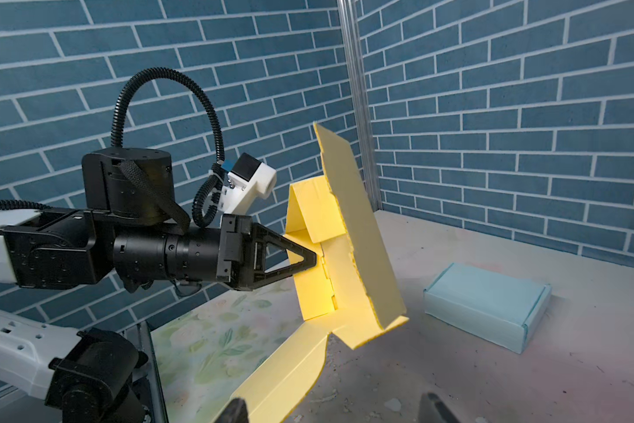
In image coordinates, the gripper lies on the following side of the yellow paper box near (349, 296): left.
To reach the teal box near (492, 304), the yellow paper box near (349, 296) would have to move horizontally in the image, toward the right.
